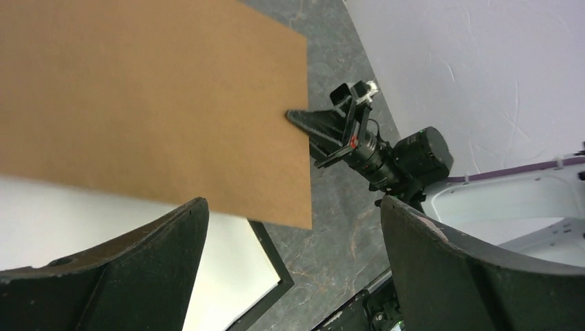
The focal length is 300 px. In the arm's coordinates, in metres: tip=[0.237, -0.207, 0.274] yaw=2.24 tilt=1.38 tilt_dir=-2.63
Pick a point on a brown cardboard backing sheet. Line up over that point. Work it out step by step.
Brown cardboard backing sheet: at (151, 85)
Going straight down, the gripper lands at: (193, 246)
Offset right in the image ≈ -0.059 m
Offset up in the image ≈ 0.141 m
Image right, in the arm's axes = (cos(yaw), sin(yaw)) = (cos(2.24), sin(2.24)) = (-0.620, 0.784)
Image up, in the arm's axes = (-sin(yaw), cos(yaw)) = (-0.784, -0.620)
Move = offset right × image right + offset up × image up = -0.059 × (-0.620, 0.784) + 0.141 × (-0.784, -0.620) = (-0.074, -0.134) m
New position = tip + move = (0.237, -0.207) + (-0.074, -0.134) = (0.163, -0.341) m
Distance to move = √((-0.074)² + (-0.134)²) = 0.153 m
Already lined up (within 0.02 m)? 0.153 ≥ 0.02, so no
